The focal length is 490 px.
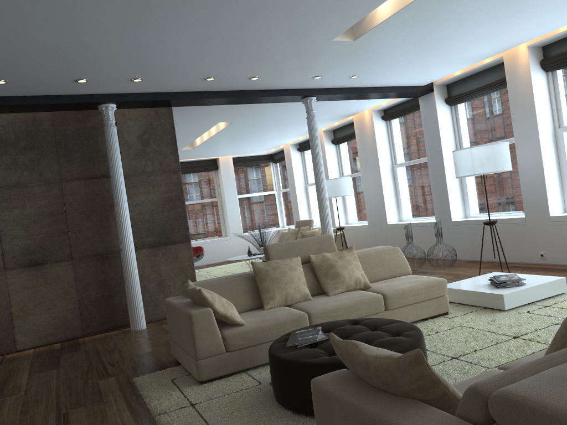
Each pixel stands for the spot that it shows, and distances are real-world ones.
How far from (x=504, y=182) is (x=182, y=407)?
6.26 m

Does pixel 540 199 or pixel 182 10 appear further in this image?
pixel 540 199

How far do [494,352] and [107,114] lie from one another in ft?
16.8

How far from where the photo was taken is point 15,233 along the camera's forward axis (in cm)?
598

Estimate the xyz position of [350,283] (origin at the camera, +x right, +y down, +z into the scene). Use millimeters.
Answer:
(645, 688, 4747)

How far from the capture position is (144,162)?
263 inches

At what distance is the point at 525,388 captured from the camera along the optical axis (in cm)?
134

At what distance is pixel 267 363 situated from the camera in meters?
4.08

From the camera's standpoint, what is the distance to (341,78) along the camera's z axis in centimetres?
700

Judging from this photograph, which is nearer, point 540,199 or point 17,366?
point 17,366

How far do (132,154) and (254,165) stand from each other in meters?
8.55

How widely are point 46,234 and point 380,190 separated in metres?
6.34

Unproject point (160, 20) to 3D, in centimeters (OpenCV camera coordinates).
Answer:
(-104, -162, 415)

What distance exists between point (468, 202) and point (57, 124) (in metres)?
6.47

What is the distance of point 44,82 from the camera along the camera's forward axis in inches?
210

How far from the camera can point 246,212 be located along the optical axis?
14824 mm

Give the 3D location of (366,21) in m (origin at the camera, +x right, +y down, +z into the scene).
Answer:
(0.87, -2.01, 5.16)

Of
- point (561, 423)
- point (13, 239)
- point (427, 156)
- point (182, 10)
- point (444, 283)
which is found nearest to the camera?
point (561, 423)

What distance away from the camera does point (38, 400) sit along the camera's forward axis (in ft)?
13.2

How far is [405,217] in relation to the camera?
32.6 feet

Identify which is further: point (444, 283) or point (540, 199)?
point (540, 199)

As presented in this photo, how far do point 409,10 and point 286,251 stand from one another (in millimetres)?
2620

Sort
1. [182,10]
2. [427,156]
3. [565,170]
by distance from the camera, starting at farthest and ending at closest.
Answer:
[427,156] > [565,170] > [182,10]
